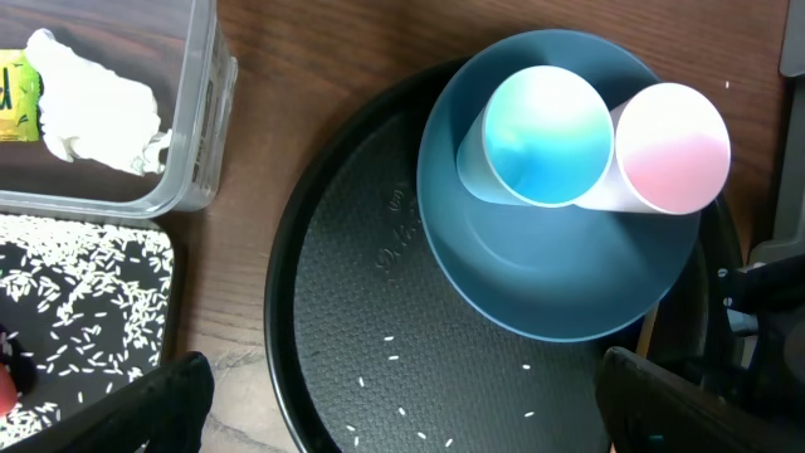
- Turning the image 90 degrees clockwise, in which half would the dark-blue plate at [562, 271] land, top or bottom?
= bottom
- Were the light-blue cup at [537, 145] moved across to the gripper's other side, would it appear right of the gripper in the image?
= no
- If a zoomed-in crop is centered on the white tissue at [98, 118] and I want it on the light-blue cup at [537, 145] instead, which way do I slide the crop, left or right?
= right
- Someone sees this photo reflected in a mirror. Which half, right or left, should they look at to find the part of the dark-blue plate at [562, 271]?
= left
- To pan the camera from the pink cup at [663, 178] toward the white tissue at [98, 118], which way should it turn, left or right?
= left
